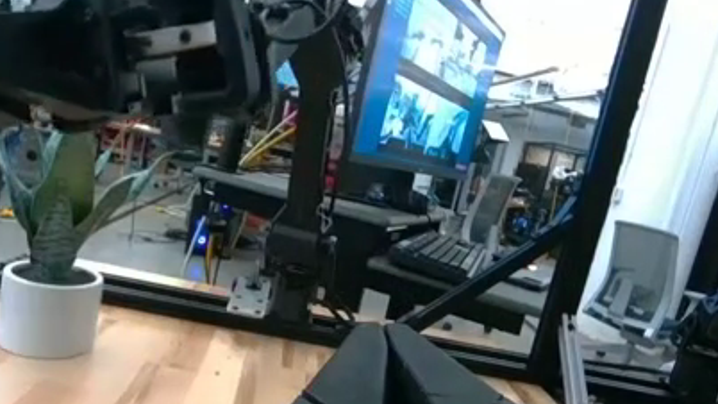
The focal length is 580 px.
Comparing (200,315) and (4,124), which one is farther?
(200,315)

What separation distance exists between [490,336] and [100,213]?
0.64 metres

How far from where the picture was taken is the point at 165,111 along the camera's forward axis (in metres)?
0.28

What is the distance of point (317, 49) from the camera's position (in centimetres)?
63.4

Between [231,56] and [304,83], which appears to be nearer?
[231,56]

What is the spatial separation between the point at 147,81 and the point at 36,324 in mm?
390

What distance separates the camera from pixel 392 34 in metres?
1.12

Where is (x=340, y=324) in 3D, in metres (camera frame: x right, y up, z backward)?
(-0.027, -0.174, -0.810)

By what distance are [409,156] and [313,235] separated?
0.68 metres

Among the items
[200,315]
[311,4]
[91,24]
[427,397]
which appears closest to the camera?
[427,397]

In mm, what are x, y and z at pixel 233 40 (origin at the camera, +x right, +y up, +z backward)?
(-55, 70, -256)

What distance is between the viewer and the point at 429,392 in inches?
2.94

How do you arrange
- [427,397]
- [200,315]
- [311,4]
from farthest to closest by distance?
[200,315]
[311,4]
[427,397]

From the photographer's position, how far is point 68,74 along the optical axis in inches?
9.63

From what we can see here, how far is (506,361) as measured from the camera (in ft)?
2.75

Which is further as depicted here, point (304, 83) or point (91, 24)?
point (304, 83)

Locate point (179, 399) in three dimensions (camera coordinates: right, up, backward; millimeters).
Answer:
(-171, -188, -531)

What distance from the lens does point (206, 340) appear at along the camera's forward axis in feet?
2.24

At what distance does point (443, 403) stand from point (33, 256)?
595 millimetres

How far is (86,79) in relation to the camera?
0.25m

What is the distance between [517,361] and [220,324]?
1.422 feet

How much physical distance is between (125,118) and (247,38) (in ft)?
0.22

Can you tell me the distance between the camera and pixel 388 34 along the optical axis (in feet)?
3.65
